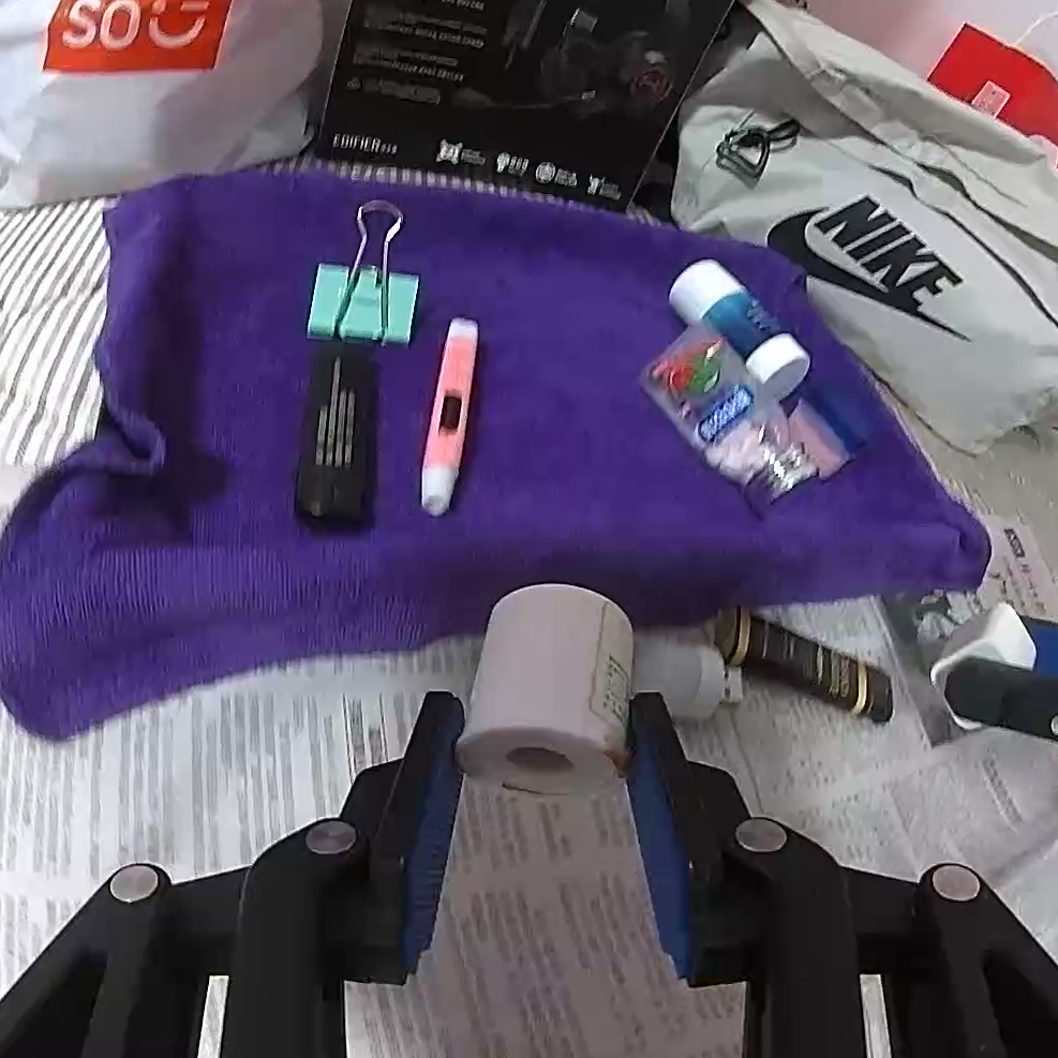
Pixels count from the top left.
> Which is at less depth: the pink pen or the grey Nike bag?
a: the grey Nike bag
b: the pink pen
b
> how long is the white roll at pixel (x=549, y=708)
a: 60 millimeters
b: 37 millimeters
b
> How wide is the white roll at pixel (x=549, y=708) where the fingers would close on it? Roughly is fine.
26 millimeters.
